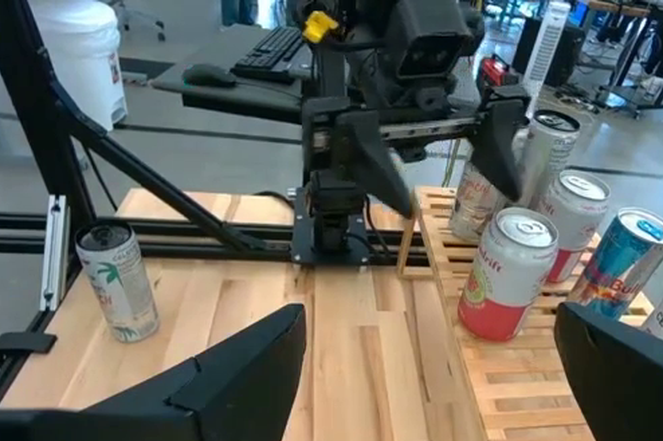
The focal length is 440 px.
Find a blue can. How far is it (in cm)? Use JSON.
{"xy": [638, 240], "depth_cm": 36.8}
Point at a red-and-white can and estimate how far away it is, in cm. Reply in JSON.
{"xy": [573, 203], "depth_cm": 44.3}
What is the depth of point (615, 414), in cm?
8.2
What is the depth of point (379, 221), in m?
0.829
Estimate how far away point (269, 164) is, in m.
2.546
